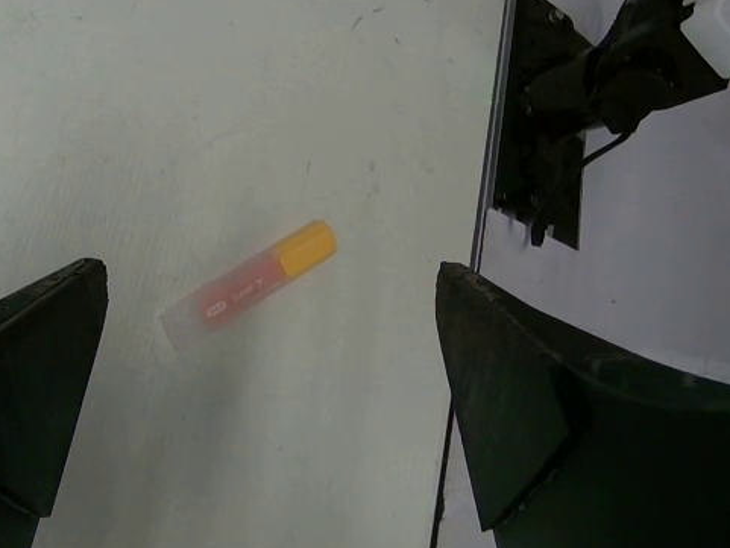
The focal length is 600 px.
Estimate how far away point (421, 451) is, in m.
0.405
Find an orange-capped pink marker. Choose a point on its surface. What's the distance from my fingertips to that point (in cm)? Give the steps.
Where the fingertips would meet: at (267, 274), depth: about 14.9 cm
Orange-capped pink marker: at (207, 308), depth: about 32.6 cm
Ahead = object depth - fingertip depth = 32.6 - 14.9 = 17.7 cm
Right of the fingertips: about -3.9 cm
Down from the fingertips: about 3.9 cm
Total distance = sqrt(ahead^2 + right^2 + down^2) = sqrt(17.7^2 + (-3.9)^2 + 3.9^2) = 18.5 cm
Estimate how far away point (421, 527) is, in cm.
39.9
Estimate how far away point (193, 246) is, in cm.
33.5
